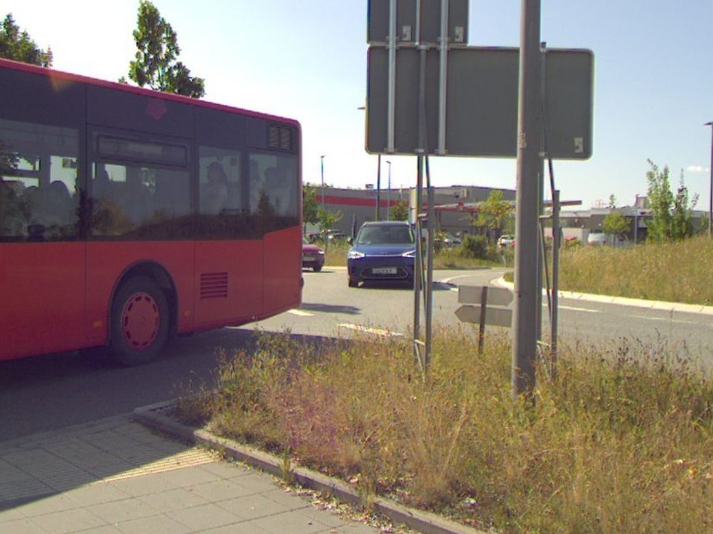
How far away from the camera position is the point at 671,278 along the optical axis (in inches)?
679

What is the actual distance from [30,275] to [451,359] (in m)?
3.74

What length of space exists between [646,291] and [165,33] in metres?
11.0

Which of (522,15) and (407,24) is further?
(407,24)

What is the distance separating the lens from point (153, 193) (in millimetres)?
8787

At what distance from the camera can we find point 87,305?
7.86 m

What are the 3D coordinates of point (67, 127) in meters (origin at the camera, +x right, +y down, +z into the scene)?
(-3.15, -1.45, 8.80)

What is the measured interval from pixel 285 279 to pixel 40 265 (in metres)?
4.37

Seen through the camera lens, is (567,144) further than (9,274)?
Yes

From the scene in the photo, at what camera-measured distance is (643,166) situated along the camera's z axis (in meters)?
59.1

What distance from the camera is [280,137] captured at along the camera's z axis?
11052 millimetres

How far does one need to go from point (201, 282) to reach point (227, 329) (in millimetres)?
1888

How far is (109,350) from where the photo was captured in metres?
9.20

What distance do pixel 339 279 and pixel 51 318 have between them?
47.6 ft

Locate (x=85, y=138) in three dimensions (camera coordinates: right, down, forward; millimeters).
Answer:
(-3550, -1619, 10629)

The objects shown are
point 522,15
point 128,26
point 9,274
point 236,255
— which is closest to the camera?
point 522,15

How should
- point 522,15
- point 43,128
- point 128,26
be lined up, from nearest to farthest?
point 522,15 → point 43,128 → point 128,26

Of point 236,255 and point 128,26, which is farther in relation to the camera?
point 128,26

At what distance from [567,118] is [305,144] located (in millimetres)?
4735

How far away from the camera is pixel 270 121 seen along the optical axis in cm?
1081

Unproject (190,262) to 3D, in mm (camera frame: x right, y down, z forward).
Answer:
(-1882, -38, 9411)

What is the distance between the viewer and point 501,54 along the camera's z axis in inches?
288

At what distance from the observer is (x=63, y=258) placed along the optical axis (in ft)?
24.8
